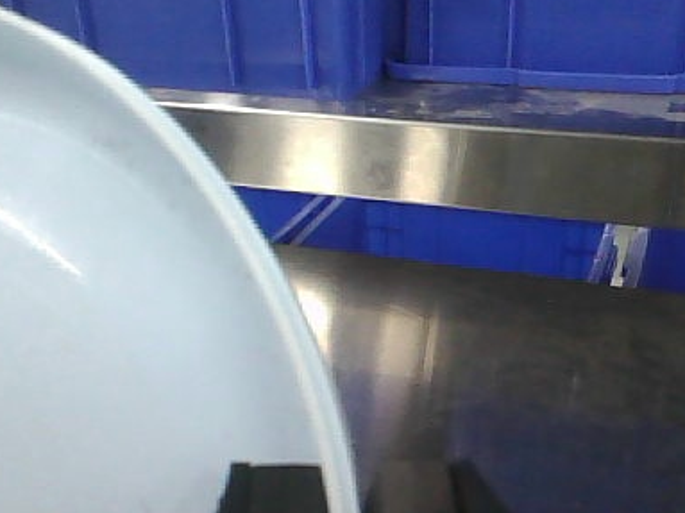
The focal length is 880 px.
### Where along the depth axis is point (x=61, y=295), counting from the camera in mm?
I'd say 147 mm.

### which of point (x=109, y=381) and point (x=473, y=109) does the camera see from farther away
Point (x=473, y=109) lies farther out.

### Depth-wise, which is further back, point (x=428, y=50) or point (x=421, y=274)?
Point (x=428, y=50).

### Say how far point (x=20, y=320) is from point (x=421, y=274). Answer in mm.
Straight line: 480 mm.

